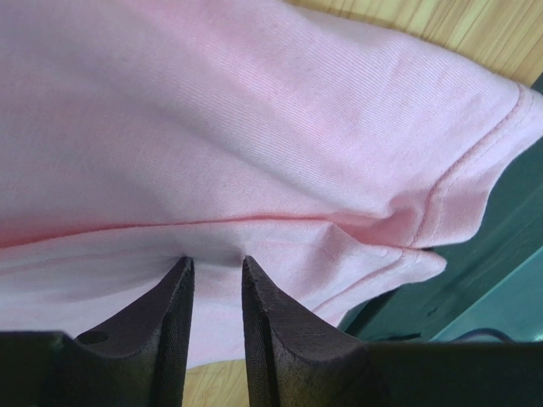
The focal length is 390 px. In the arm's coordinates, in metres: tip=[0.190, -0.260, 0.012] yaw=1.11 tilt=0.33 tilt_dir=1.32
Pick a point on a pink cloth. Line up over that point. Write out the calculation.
Pink cloth: pixel (83, 140)
Going straight down, the gripper lands at: (212, 255)
Error right in the picture ≈ -0.036 m
Error up in the picture ≈ 0.058 m
Picture right, in the arm's axes = (cos(yaw), sin(yaw)) = (cos(1.11), sin(1.11)) = (0.445, 0.896)
Picture up, in the arm's axes = (-sin(yaw), cos(yaw)) = (-0.896, 0.445)
Move = error right × picture right + error up × picture up = -0.036 × (0.445, 0.896) + 0.058 × (-0.896, 0.445) = (-0.068, -0.006) m
New position = tip + move = (0.190, -0.260) + (-0.068, -0.006) = (0.122, -0.266) m
Distance to move = √((-0.068)² + (-0.006)²) = 0.068 m
Lined up already (within 0.02 m)? 0.068 ≥ 0.02, so no
